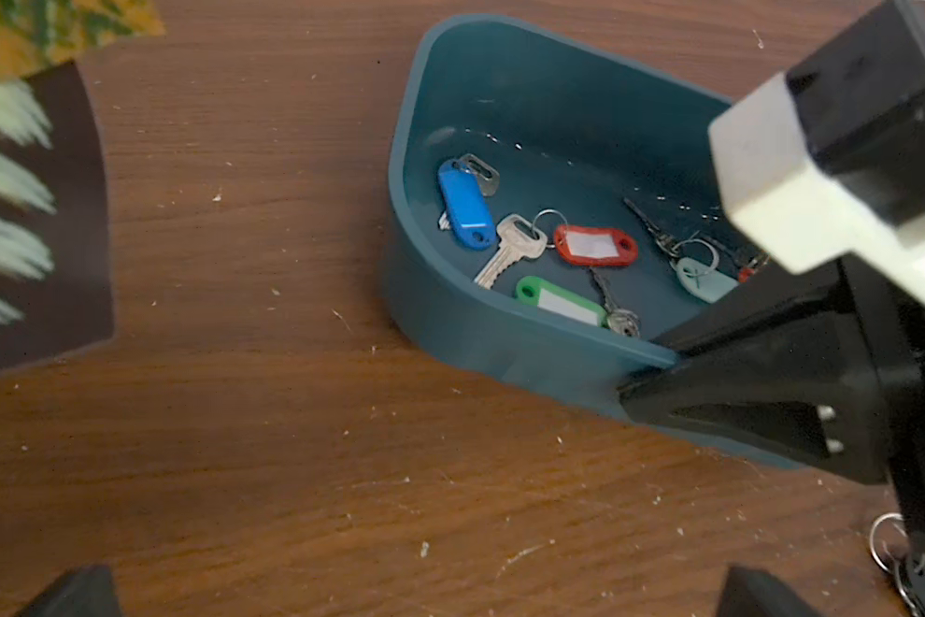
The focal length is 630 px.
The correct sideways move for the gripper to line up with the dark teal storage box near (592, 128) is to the right.
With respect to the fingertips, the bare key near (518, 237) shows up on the right side of the frame.
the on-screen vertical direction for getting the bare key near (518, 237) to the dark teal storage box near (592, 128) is up
